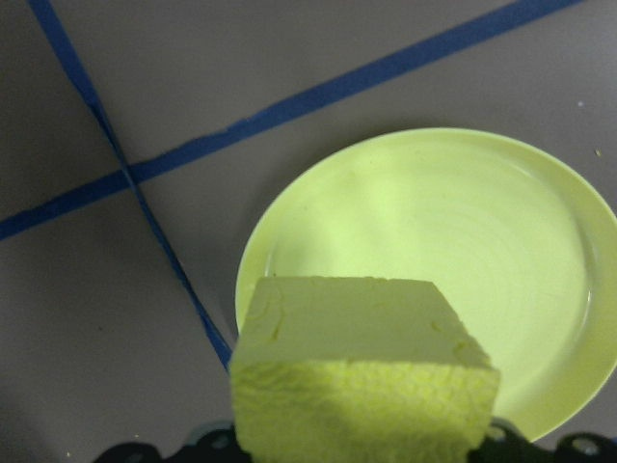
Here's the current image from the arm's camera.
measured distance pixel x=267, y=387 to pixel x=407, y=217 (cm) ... 15.8
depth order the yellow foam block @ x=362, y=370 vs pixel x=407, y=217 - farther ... pixel x=407, y=217
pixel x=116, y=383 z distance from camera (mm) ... 297
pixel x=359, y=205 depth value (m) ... 0.236
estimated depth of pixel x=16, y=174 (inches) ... 9.9
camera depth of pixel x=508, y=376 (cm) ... 26.6
